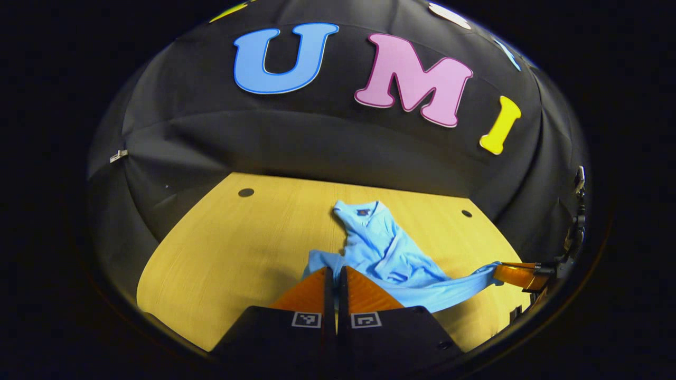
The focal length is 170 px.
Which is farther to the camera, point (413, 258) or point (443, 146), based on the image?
point (443, 146)

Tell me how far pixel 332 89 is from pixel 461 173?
55.0 cm

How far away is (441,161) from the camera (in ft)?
1.566

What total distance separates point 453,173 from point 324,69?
566 millimetres

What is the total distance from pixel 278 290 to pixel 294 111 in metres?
0.457

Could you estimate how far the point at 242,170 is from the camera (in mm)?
531

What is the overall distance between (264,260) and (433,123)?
1.895ft

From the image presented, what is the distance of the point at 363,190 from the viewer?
56.1 cm

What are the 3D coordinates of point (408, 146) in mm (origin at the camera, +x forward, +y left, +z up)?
(468, -219, 160)

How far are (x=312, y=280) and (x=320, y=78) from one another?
0.447m

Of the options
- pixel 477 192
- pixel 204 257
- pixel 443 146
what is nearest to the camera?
pixel 204 257

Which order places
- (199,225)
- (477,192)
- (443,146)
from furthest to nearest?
1. (477,192)
2. (443,146)
3. (199,225)

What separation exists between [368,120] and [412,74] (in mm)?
201

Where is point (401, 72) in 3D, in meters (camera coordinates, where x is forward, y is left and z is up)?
(0.301, -0.163, 0.351)

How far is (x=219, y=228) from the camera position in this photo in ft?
1.062

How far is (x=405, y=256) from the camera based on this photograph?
0.999 ft

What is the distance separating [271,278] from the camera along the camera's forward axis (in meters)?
0.246

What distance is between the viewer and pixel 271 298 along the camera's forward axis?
21.1 centimetres

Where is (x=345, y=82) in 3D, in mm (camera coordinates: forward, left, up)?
(333, -21, 311)

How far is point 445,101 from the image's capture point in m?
0.345

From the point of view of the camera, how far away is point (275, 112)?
0.384 metres

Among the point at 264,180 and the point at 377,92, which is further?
the point at 264,180
